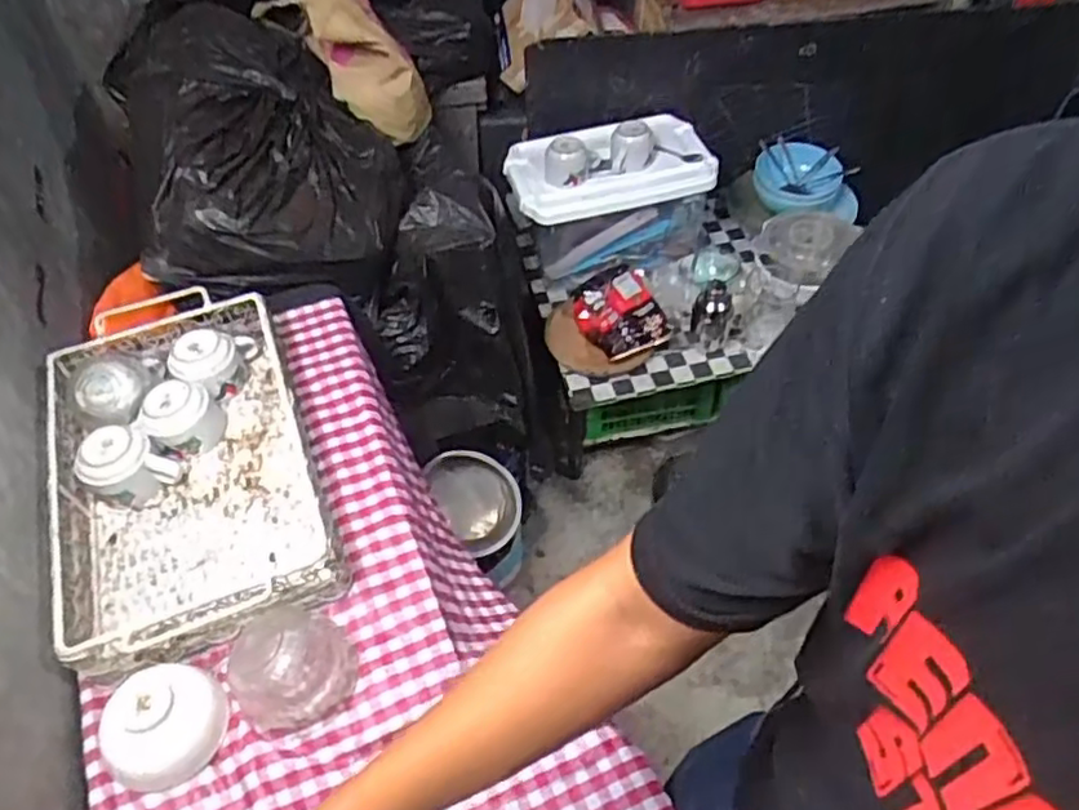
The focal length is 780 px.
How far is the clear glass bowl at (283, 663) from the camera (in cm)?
72.7
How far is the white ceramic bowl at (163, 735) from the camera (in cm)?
69.5
